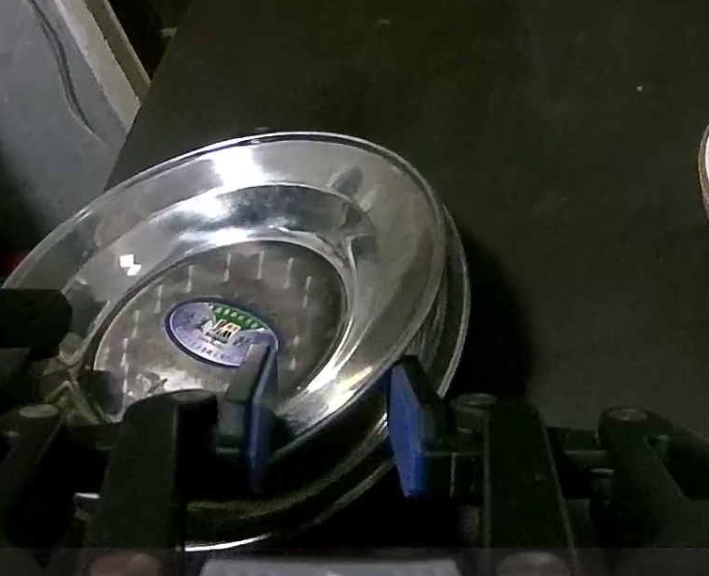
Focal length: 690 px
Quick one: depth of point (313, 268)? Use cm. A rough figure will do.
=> around 21 cm
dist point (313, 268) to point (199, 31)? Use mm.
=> around 275 mm
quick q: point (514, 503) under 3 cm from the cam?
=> no
